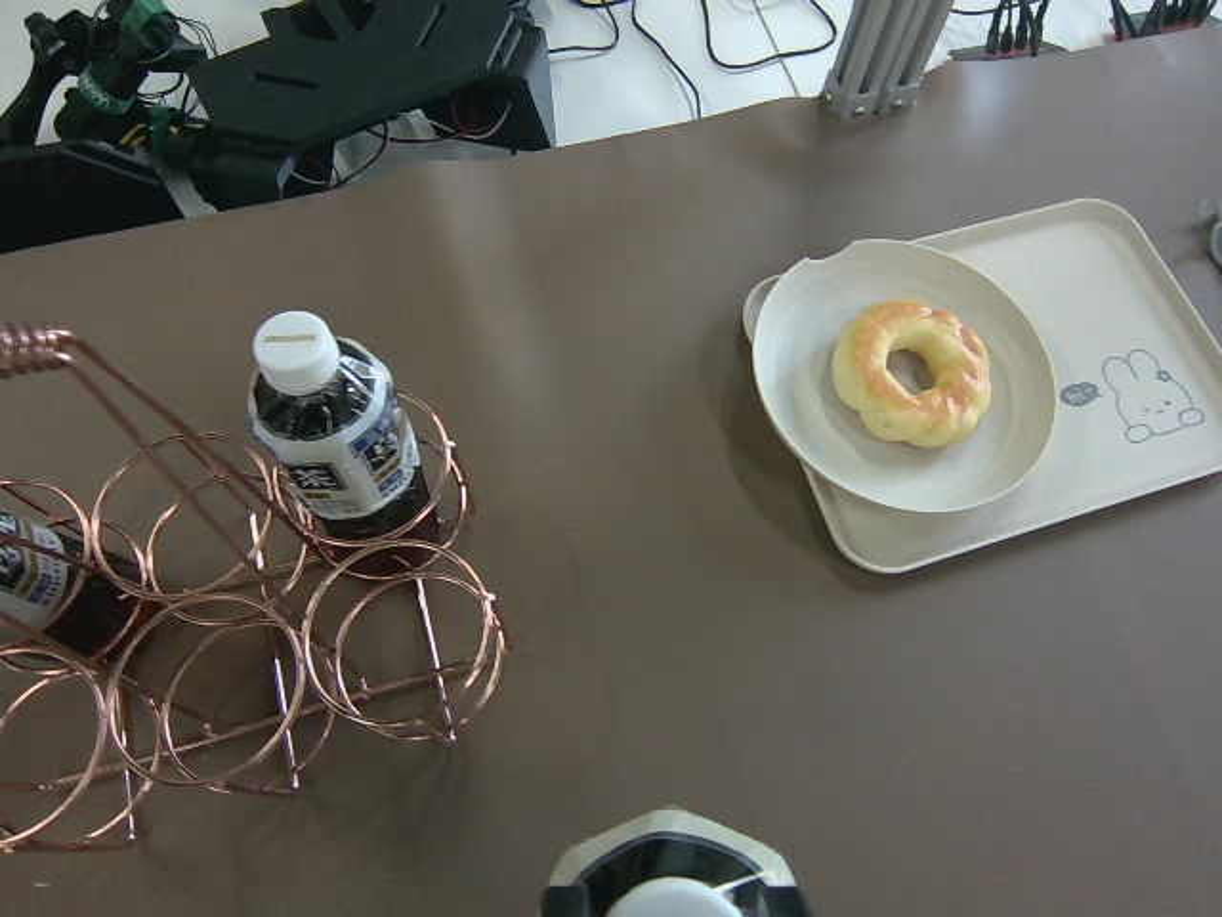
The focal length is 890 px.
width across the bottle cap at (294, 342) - 0.030 metres
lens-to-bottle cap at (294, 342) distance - 0.350 metres
